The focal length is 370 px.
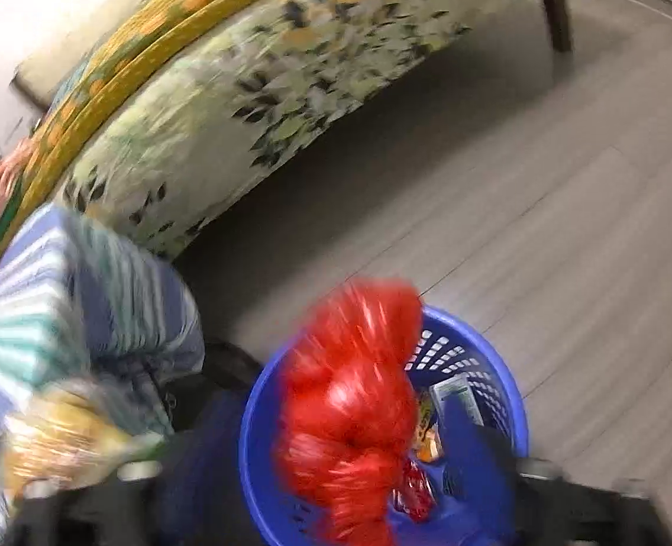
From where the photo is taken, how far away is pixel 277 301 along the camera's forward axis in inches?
28.02

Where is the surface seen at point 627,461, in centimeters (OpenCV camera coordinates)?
(40.3, 24.4, 32.5)

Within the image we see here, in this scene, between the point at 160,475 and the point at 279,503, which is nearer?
the point at 160,475

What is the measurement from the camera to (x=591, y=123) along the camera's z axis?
1.927 ft

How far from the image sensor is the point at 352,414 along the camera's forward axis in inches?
4.27

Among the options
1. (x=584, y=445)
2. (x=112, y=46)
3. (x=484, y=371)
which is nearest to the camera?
(x=484, y=371)

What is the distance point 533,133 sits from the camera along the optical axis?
63.8 centimetres

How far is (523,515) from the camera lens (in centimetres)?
5.6

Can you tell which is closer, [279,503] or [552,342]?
[279,503]

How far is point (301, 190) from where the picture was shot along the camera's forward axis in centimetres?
82.6

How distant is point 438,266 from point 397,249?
8.5 centimetres

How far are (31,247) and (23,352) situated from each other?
0.617 feet

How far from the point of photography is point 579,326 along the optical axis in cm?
44.9

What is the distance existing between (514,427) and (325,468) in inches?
7.16

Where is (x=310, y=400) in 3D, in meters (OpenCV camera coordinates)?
(-0.009, 0.042, 0.115)

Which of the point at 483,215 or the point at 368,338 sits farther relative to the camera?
the point at 483,215

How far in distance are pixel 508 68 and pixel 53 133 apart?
3.270ft

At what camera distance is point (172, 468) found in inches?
2.95

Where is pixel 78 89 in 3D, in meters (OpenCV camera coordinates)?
(-0.405, -0.306, 0.416)

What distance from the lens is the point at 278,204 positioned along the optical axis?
32.83 inches

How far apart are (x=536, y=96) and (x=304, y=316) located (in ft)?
2.36

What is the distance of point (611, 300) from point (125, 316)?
657 mm

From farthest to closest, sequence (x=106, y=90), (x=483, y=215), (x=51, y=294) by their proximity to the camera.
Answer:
(x=483, y=215), (x=106, y=90), (x=51, y=294)
